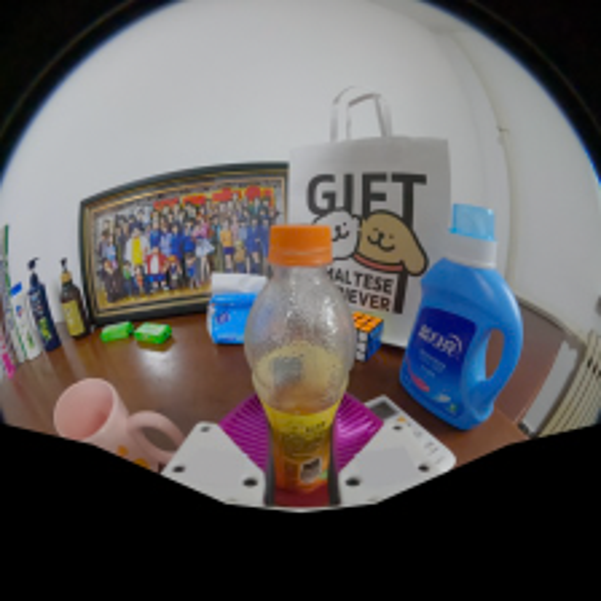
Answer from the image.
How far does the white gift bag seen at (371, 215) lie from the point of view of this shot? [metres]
0.34 metres
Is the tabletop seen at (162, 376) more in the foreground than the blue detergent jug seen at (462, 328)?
no
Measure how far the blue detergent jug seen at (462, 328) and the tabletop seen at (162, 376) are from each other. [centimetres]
41 centimetres
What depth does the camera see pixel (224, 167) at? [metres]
0.47 metres
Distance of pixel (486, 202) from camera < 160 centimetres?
yes
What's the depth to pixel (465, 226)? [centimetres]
18 centimetres
